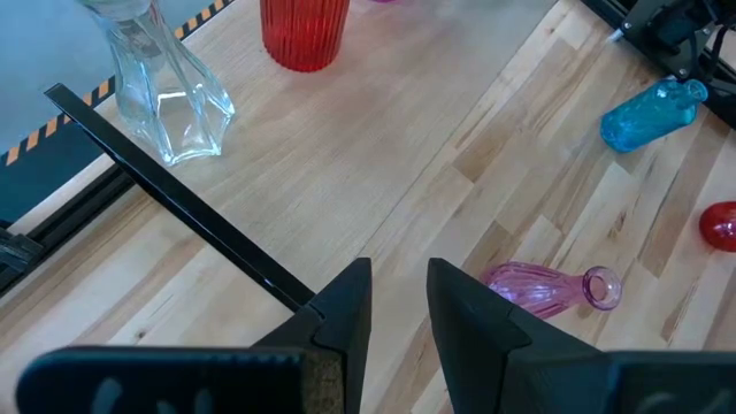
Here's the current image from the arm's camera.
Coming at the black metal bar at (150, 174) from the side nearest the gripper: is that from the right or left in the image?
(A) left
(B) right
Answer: B
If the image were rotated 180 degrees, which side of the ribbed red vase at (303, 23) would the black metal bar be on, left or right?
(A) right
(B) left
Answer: A
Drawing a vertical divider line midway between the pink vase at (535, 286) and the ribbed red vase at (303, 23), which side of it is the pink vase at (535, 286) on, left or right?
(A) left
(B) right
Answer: B
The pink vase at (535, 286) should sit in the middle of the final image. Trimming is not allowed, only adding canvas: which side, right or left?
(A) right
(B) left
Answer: A
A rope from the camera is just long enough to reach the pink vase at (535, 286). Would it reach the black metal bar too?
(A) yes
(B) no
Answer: A
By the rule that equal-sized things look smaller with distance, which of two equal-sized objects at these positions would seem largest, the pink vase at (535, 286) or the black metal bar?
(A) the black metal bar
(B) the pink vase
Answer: A
